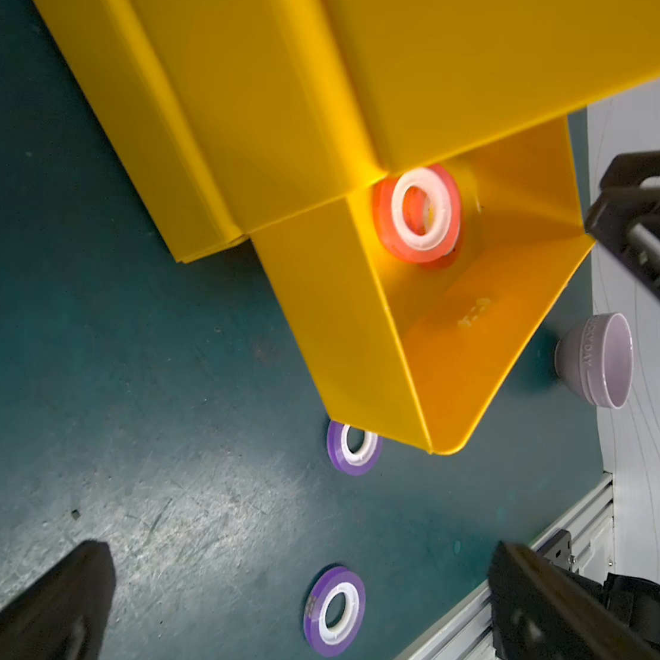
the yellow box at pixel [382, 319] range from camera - 133mm
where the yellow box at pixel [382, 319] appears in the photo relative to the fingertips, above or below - above
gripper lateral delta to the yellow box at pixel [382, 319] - 25mm right
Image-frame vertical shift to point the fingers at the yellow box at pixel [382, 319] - up
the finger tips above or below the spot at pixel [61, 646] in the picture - above
